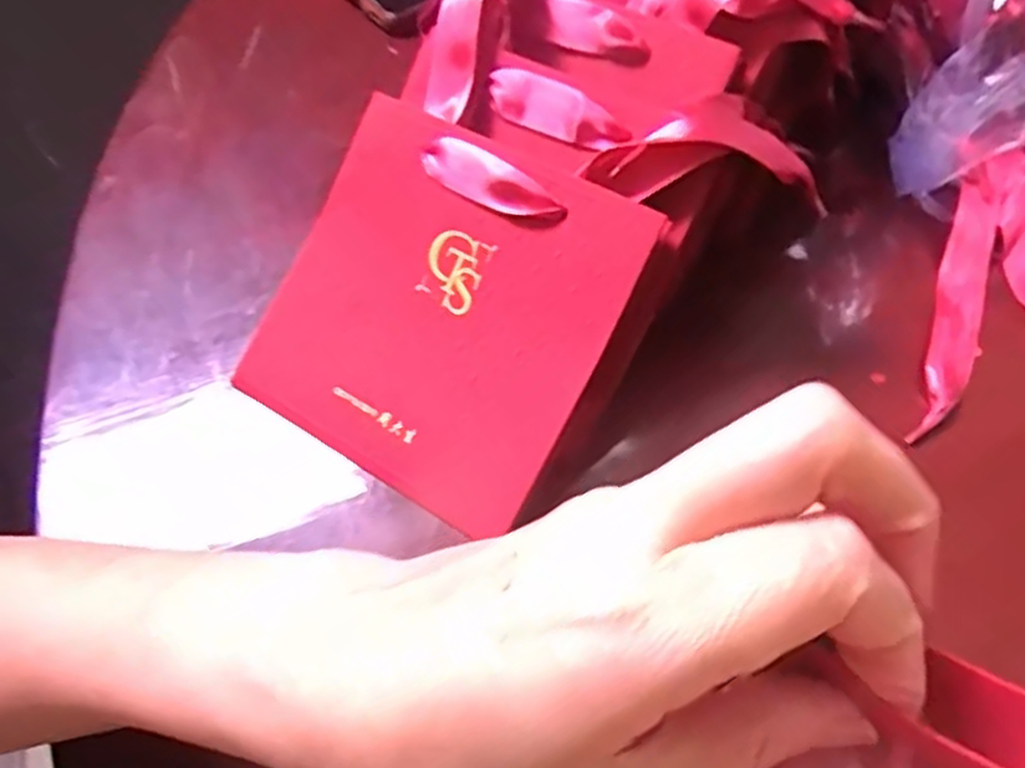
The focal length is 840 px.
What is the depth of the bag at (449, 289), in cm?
33.5
